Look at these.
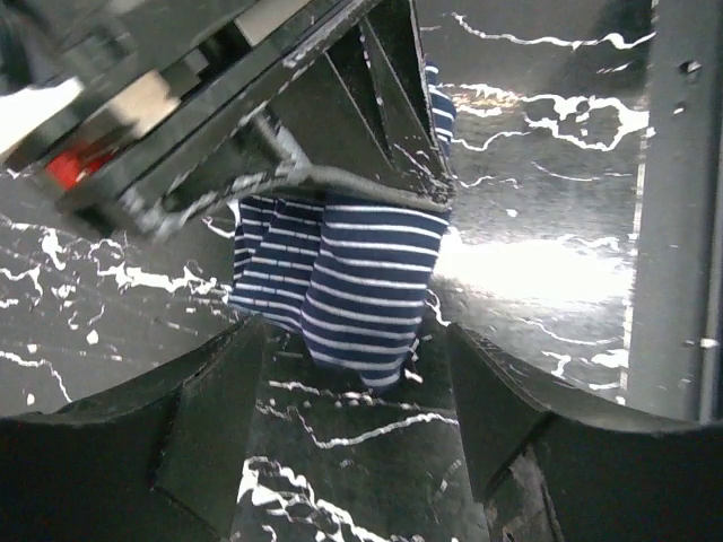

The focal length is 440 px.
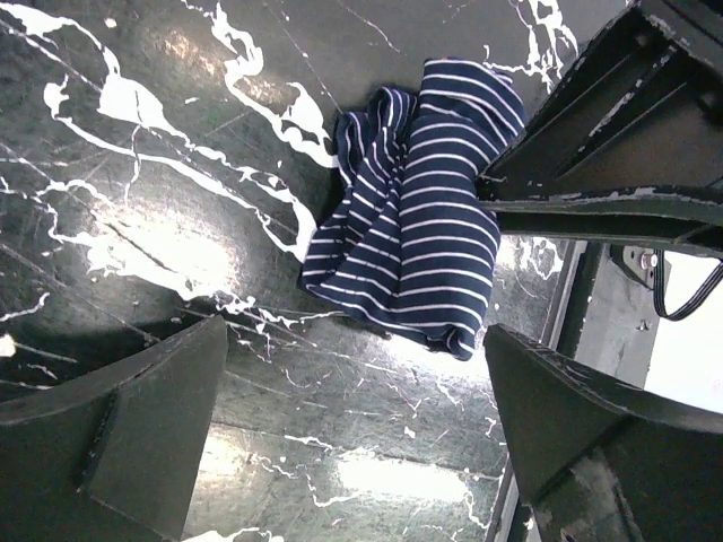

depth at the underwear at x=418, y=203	169 millimetres.
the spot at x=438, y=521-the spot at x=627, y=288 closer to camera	The spot at x=438, y=521.
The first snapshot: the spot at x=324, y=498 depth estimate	205 millimetres.
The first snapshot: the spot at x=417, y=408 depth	201 millimetres.
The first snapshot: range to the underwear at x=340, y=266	162 millimetres.
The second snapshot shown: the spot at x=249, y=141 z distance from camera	158 millimetres.
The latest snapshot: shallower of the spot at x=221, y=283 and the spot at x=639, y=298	The spot at x=221, y=283.
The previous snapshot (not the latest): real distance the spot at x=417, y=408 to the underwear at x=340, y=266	82 millimetres.
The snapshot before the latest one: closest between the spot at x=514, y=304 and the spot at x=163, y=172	The spot at x=163, y=172.
